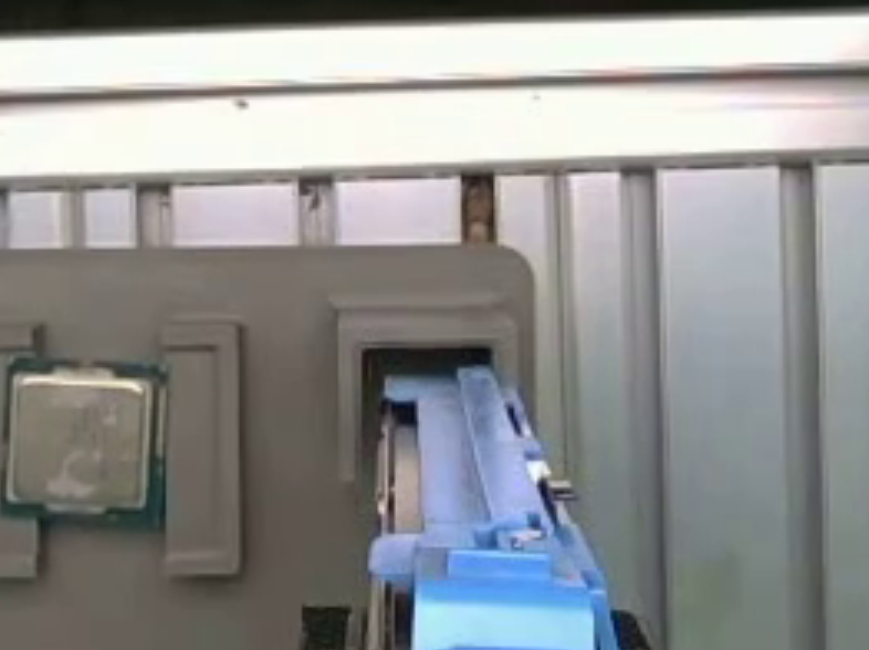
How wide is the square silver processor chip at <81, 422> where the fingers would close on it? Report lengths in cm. approx. 3.4 cm
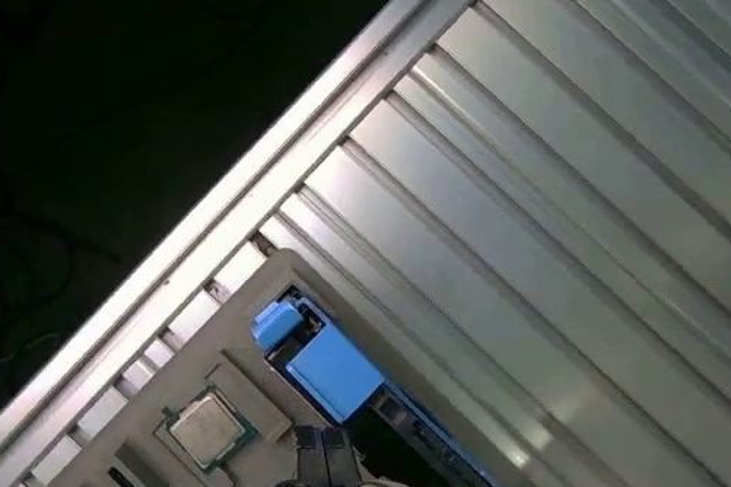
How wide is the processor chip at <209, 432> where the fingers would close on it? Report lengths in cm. approx. 3.4 cm
